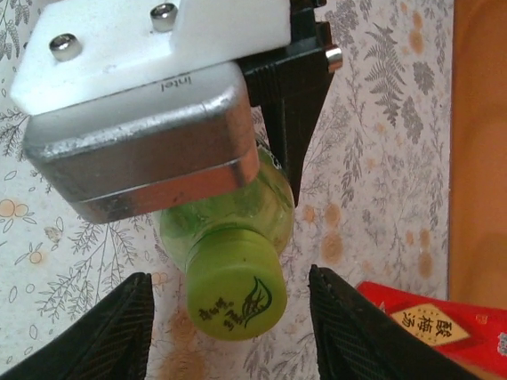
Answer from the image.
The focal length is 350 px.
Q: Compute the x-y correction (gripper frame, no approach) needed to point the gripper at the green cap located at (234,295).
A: Shift it 0.001 meters right and 0.006 meters down.
